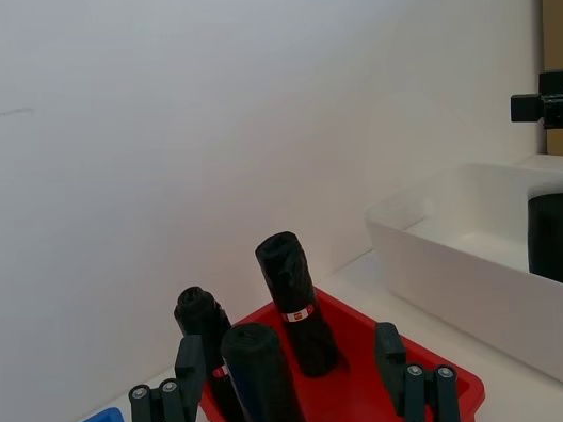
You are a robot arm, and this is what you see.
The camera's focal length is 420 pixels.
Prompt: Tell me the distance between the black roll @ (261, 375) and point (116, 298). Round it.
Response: ~28 cm

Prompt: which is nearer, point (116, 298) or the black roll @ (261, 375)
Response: The black roll @ (261, 375) is closer.

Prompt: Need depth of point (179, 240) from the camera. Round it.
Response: 52 cm.

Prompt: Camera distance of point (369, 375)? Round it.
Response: Approximately 43 cm.

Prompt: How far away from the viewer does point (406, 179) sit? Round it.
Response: Its depth is about 69 cm.

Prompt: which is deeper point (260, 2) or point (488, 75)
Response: Point (488, 75) sits farther back.

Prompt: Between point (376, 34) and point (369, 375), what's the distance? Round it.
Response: ~46 cm

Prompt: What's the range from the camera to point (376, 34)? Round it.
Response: I'd say 60 cm.

